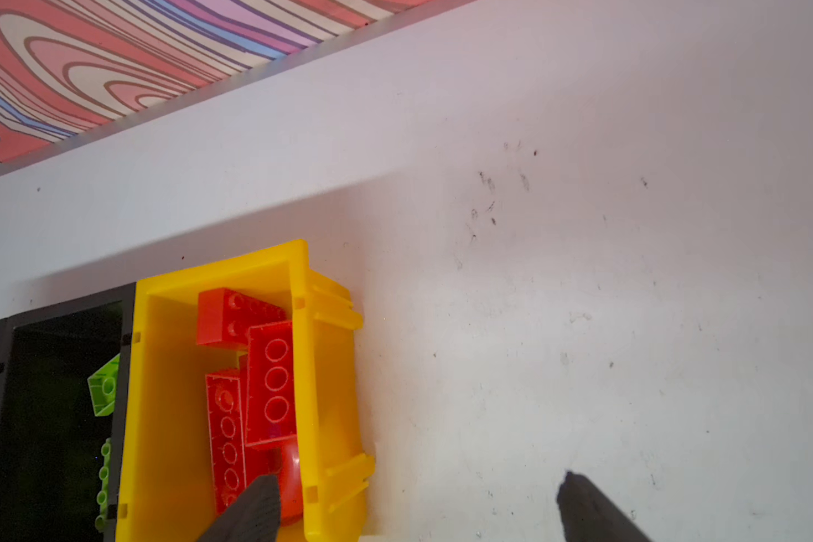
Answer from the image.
Would the gripper have to move left or right to meet the yellow container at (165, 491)?
(A) right (B) left
-> B
how far ahead of the gripper tips is the yellow container along its axis
(A) 8.4 centimeters (B) 31.0 centimeters (C) 16.1 centimeters
-> A
Estimate the straight-line distance from the gripper tips to the lime green lego at (105, 378).
(A) 31.1 centimeters (B) 69.1 centimeters (C) 46.4 centimeters
-> A
